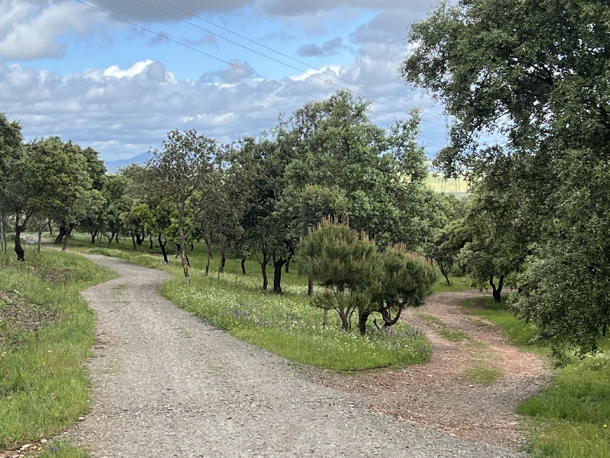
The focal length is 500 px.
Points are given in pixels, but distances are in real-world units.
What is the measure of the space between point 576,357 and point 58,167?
27150 millimetres

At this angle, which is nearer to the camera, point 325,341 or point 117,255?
point 325,341

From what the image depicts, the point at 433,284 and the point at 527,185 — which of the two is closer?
the point at 527,185

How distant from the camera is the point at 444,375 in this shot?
13575 mm

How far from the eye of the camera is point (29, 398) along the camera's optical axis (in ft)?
27.2

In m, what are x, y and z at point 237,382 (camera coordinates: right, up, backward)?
(-1.44, -3.27, -10.57)

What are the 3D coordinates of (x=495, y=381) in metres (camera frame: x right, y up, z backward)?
(5.05, -4.06, -13.47)

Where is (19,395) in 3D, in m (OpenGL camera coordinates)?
(-4.93, -2.88, -8.39)

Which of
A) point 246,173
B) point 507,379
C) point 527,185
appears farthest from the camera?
point 246,173

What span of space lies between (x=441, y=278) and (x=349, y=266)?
4119 mm

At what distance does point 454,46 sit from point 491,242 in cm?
1858

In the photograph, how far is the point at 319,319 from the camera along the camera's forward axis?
1986cm

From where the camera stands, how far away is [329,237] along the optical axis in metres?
15.2

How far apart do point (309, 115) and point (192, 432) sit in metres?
23.5

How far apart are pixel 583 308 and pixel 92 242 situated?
242 ft

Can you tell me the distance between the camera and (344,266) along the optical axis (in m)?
14.9

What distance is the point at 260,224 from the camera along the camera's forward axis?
30.3m

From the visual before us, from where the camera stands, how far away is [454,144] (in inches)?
494

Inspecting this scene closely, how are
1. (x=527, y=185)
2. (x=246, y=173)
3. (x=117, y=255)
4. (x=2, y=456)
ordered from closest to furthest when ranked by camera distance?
1. (x=2, y=456)
2. (x=527, y=185)
3. (x=246, y=173)
4. (x=117, y=255)

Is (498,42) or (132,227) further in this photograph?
(132,227)

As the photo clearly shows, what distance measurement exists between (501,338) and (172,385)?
16.3 metres

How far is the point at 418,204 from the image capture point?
25.3 meters

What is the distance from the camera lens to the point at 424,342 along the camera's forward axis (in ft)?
57.3
